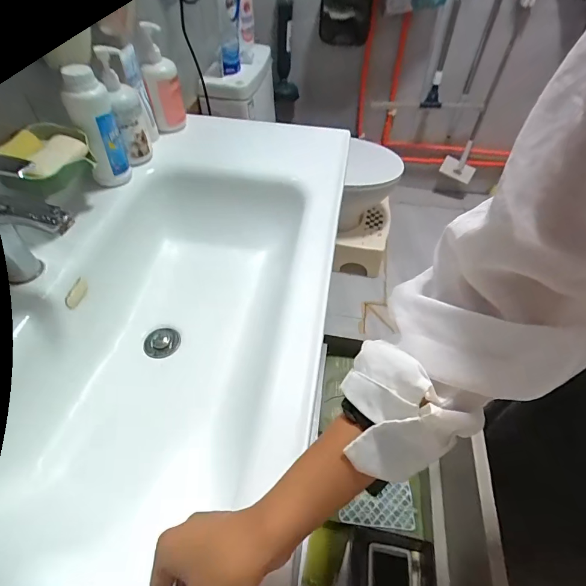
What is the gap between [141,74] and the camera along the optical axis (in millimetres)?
686

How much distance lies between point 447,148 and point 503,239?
6.169 feet

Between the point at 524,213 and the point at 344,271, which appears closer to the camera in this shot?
the point at 524,213

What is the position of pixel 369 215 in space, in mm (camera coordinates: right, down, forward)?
(326, -333, 1591)

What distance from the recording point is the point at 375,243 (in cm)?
153.7

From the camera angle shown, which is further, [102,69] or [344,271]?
[344,271]

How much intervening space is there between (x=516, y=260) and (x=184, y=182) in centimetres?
59.6

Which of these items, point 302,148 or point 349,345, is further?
point 302,148

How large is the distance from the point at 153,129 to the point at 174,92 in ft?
0.296

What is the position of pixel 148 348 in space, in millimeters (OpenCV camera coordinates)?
(-244, 93, 626)

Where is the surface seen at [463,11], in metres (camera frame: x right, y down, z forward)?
(0.655, -1.080, 1.428)

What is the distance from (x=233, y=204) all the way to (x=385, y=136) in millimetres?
1502

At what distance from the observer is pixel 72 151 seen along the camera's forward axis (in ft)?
1.875

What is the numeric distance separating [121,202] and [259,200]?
25.2cm

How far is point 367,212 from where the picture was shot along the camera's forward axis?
5.179 feet

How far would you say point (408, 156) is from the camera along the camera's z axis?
184.2 centimetres

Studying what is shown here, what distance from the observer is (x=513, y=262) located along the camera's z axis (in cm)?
24.2

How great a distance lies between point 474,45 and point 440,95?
0.212 meters

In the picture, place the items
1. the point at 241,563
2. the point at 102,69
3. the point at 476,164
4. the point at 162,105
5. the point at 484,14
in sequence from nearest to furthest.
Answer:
1. the point at 241,563
2. the point at 102,69
3. the point at 162,105
4. the point at 484,14
5. the point at 476,164

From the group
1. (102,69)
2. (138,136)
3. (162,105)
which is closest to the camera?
(102,69)

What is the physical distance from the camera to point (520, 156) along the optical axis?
8.94 inches

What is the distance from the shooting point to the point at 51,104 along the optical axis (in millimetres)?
580

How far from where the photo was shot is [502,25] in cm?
153.8
